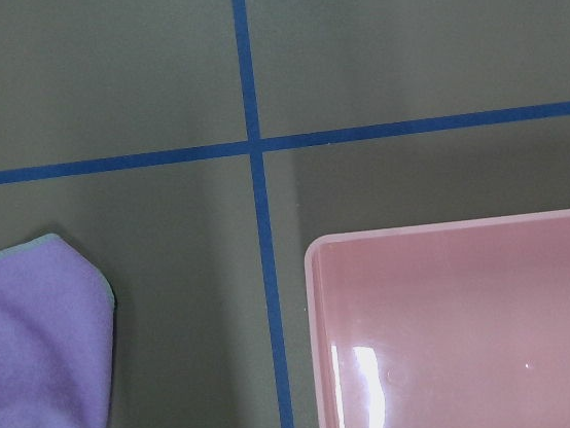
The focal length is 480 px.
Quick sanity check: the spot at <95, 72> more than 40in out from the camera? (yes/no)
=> no
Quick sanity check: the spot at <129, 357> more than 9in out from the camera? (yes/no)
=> yes
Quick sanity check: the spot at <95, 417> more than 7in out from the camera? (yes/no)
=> yes
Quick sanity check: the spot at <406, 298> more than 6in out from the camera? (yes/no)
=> yes
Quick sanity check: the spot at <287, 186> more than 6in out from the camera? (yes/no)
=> yes
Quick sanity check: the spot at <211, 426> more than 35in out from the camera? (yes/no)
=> no
